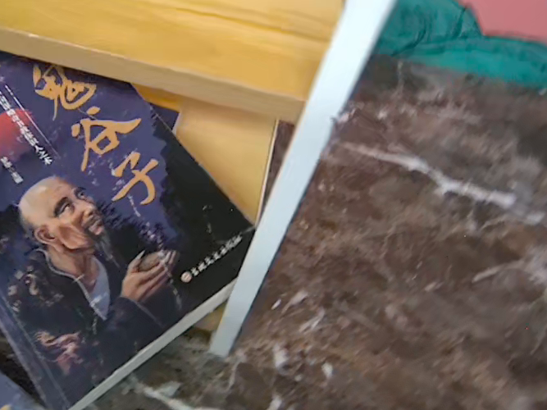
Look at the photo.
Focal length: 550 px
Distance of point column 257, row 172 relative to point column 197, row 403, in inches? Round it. 6in
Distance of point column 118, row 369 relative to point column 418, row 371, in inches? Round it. 8in
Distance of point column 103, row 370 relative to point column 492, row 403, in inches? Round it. 10in
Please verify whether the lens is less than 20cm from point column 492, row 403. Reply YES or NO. NO
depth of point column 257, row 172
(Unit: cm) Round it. 41cm
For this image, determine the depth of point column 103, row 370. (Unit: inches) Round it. 11in
